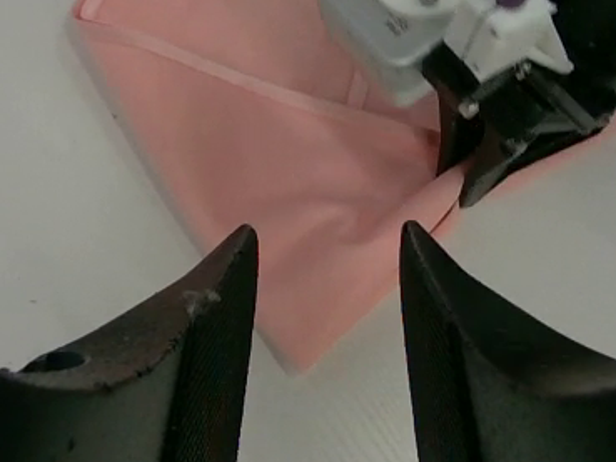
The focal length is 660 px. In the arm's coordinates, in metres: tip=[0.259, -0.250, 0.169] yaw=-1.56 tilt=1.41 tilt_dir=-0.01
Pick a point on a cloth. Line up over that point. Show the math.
Cloth: at (259, 124)
Going straight down, the gripper lands at: (281, 380)
Error right in the image ~ -0.016 m
Error up in the image ~ 0.125 m
Image right, in the arm's axes = (cos(yaw), sin(yaw)) = (cos(-1.56), sin(-1.56)) = (0.011, -1.000)
Image up, in the arm's axes = (-sin(yaw), cos(yaw)) = (1.000, 0.011)
Move = error right * image right + error up * image up = -0.016 * (0.011, -1.000) + 0.125 * (1.000, 0.011) = (0.125, 0.017) m
Target = tip + move = (0.259, -0.250) + (0.125, 0.017) = (0.384, -0.233) m
Distance to move = sqrt(0.125**2 + 0.017**2) = 0.126 m
Lined up before the move (within 0.02 m)? 0.126 >= 0.02, so no
